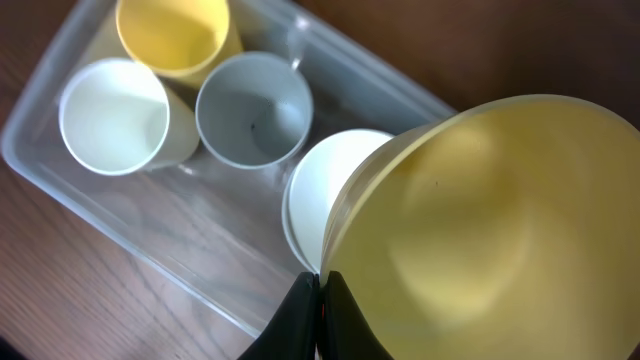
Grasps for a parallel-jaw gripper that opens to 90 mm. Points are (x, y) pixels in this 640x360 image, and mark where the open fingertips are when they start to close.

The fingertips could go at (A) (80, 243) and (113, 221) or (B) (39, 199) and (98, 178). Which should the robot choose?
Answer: B

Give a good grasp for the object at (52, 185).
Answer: [[52, 201], [89, 183]]

